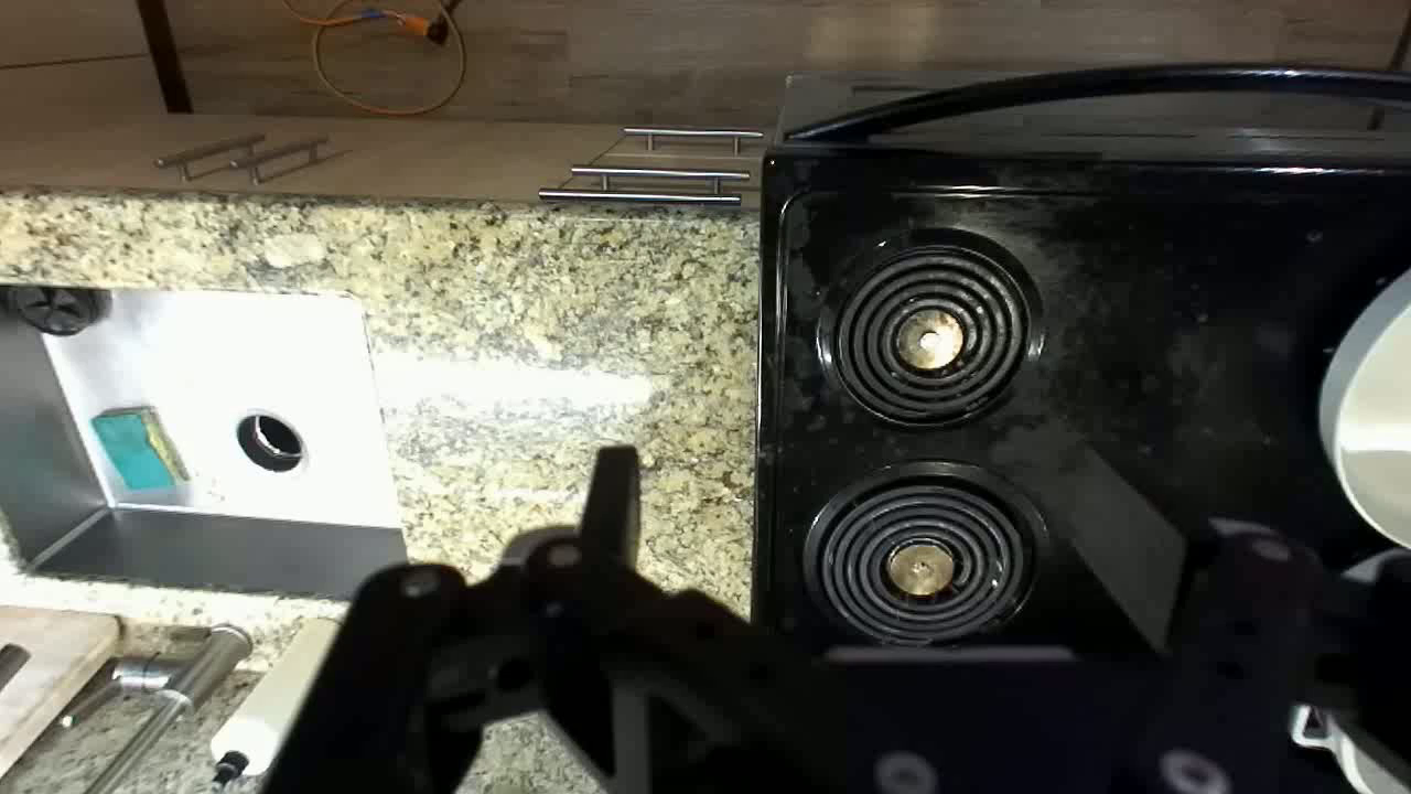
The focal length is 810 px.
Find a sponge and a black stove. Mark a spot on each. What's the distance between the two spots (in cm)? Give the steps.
Sponge: pixel (139, 448), depth ≈ 105.3 cm
Black stove: pixel (1065, 290), depth ≈ 67.3 cm
Gap in the image plane ≈ 104.9 cm
Depth gap = 105.3 − 67.3 = 38.0 cm
Total distance = √(gap in the image plane² + depth gap²) = √(104.9² + 38.0²) = 111.6 cm
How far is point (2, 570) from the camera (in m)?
0.98
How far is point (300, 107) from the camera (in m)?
1.57
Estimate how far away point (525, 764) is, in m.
0.92
